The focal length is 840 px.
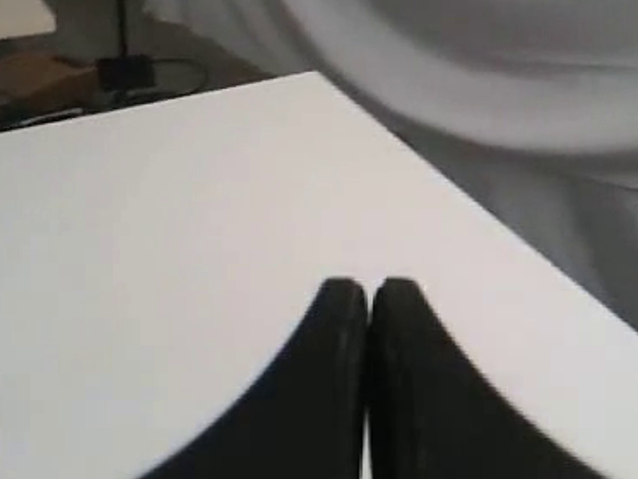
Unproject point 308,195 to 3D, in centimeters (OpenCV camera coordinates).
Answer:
(-1.1, -4.5, 86.2)

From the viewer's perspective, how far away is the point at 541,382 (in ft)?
2.153

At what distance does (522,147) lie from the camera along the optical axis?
135.7 centimetres

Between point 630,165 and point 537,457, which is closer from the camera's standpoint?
point 537,457

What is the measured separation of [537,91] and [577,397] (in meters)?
0.770

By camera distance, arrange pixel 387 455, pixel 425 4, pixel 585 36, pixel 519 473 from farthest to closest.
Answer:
pixel 425 4, pixel 585 36, pixel 387 455, pixel 519 473

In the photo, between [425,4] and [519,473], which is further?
[425,4]

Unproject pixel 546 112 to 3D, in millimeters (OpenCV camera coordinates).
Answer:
(361, -201, 1312)

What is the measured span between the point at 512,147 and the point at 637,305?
0.315 m

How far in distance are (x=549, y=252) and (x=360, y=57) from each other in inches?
20.10

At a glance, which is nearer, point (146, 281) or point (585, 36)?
point (146, 281)

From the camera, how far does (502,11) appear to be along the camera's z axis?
50.75 inches

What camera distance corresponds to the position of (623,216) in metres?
1.283

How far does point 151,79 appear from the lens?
9.264 ft

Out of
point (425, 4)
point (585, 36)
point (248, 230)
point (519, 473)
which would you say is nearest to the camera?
point (519, 473)

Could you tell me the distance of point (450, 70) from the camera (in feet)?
4.710

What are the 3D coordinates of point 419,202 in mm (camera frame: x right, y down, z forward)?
(103, -37, 856)

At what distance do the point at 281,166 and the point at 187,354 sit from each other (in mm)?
293

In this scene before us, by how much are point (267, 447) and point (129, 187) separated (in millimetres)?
815

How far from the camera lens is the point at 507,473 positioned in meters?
0.069

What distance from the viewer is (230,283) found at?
0.745 metres

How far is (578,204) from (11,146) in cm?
86.4

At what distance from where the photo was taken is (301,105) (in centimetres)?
102.8
